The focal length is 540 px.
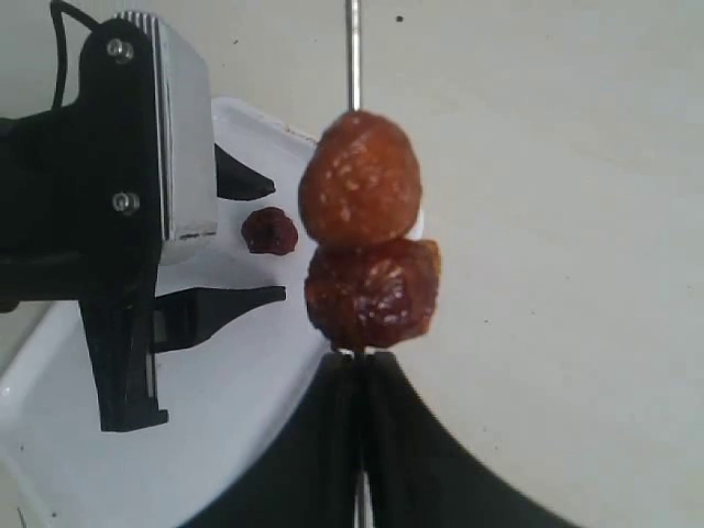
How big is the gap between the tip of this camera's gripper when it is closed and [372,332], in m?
0.026

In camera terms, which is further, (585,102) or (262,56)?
(262,56)

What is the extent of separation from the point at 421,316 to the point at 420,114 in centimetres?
21.6

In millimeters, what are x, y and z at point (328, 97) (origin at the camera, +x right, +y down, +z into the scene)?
(-13, -89, 330)

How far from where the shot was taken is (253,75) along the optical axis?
1.187ft

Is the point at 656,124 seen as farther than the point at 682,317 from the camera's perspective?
Yes

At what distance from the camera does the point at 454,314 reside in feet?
0.837

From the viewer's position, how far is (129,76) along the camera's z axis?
13.7cm

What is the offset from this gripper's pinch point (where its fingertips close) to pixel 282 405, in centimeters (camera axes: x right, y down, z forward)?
(-3.5, 4.7, 15.1)

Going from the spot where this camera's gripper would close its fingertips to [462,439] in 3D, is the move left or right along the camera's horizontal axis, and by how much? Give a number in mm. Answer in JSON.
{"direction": "right", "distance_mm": 47}

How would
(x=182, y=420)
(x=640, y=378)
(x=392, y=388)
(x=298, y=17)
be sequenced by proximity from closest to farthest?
1. (x=392, y=388)
2. (x=640, y=378)
3. (x=182, y=420)
4. (x=298, y=17)

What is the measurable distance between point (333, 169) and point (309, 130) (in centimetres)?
23.4

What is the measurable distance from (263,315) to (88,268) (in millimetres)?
151

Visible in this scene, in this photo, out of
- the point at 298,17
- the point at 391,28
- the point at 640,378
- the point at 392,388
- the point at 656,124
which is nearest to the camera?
the point at 392,388

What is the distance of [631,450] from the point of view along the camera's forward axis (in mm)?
211

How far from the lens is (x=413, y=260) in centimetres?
10.2

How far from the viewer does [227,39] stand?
38.4 centimetres

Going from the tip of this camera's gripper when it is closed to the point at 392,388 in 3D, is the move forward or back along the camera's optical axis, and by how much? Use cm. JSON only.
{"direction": "back", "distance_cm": 2.2}

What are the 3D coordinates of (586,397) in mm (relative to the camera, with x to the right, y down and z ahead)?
(96, 63, 223)

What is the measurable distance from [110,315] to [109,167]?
4.8cm

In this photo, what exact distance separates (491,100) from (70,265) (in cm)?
22.0

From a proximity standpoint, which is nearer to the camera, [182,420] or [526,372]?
[526,372]

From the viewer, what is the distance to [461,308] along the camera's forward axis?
25.5cm

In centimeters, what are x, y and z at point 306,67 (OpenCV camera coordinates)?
(-2.8, -11.1, 34.5)

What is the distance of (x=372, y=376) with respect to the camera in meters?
0.103

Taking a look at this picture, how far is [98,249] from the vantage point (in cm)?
14.6

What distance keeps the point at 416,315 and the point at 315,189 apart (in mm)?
30
